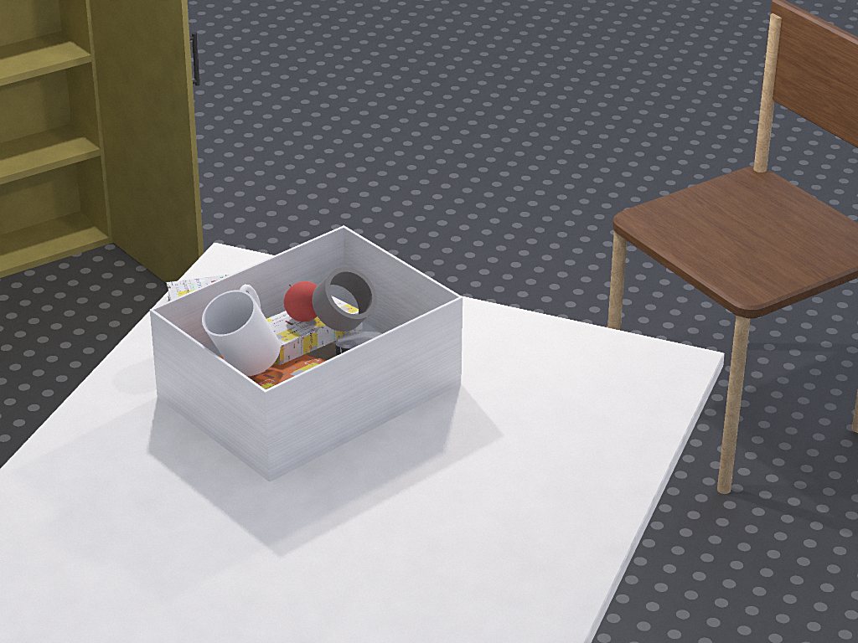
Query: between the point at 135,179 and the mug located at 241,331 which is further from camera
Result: Between the point at 135,179 and the mug located at 241,331, the one lying at greater depth is the point at 135,179.
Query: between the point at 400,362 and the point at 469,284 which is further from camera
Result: Between the point at 400,362 and the point at 469,284, the one lying at greater depth is the point at 469,284.
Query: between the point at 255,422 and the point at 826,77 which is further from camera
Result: Between the point at 255,422 and the point at 826,77, the one lying at greater depth is the point at 826,77.
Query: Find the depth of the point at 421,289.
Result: The point at 421,289 has a depth from the camera of 3.25 meters.
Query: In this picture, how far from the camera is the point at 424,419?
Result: The camera's distance to the point at 424,419 comes out to 3.18 meters.
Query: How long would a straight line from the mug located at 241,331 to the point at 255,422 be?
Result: distance from the mug located at 241,331 to the point at 255,422 is roughly 0.14 meters
